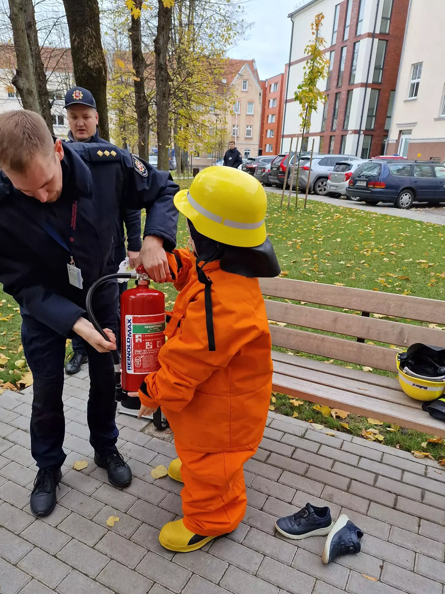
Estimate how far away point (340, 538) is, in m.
2.289
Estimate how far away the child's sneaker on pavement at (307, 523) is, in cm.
240.0
